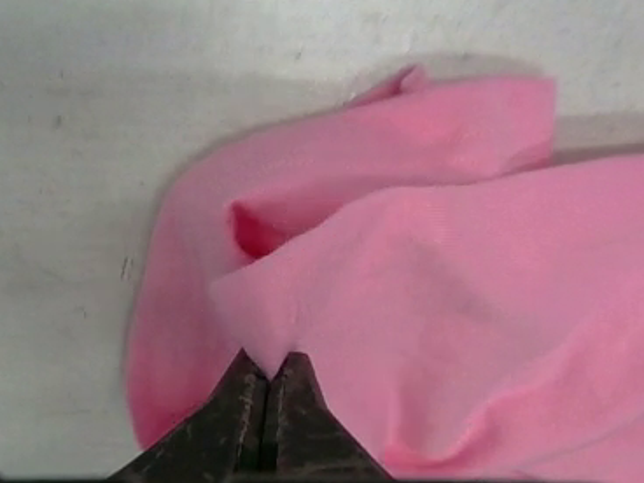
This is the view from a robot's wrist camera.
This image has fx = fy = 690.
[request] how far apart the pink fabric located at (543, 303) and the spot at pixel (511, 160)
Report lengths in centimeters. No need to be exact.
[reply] Approximately 4cm.
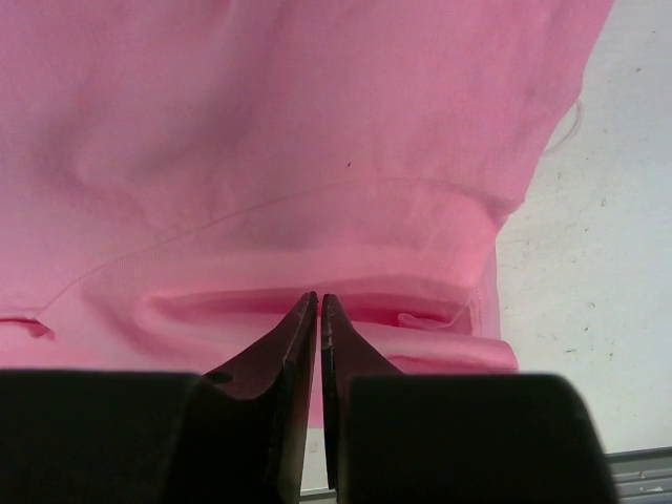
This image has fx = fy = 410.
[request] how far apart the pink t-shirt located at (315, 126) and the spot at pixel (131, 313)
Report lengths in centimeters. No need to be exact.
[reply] Approximately 11cm.
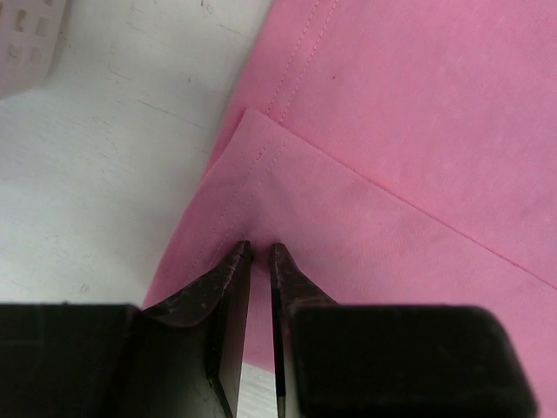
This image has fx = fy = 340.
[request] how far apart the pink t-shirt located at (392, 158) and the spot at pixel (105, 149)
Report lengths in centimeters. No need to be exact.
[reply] Approximately 12cm.
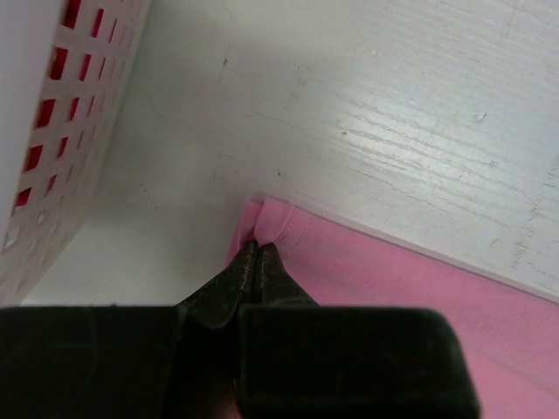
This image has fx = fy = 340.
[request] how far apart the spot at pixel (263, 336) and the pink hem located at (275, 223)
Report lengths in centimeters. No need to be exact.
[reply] Approximately 12cm.
